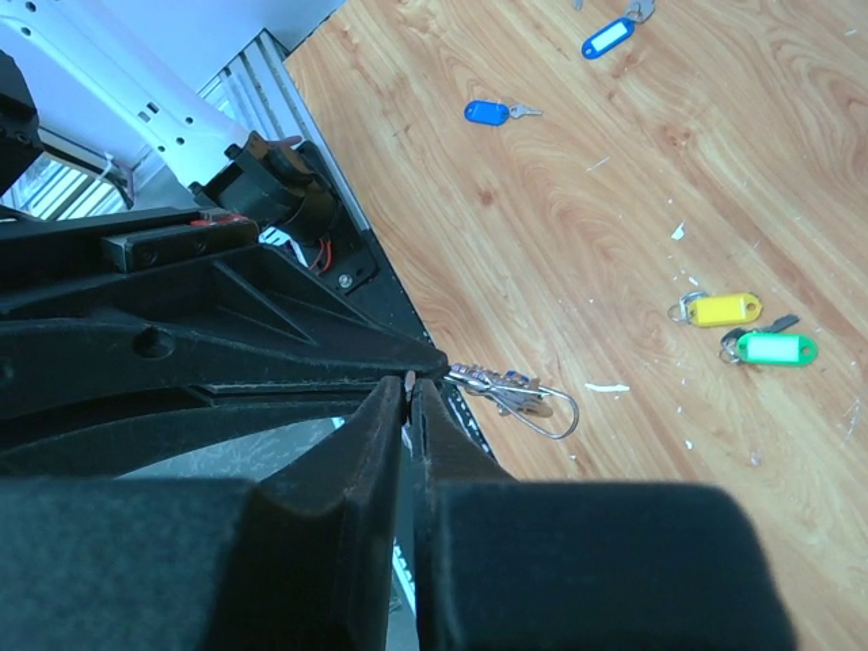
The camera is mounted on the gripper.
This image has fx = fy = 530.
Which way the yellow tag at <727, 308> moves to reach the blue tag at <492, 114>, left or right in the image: left.
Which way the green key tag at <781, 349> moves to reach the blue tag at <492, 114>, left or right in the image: left.
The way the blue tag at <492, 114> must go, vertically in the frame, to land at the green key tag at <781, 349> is down.
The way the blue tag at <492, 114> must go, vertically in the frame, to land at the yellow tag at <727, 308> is down.
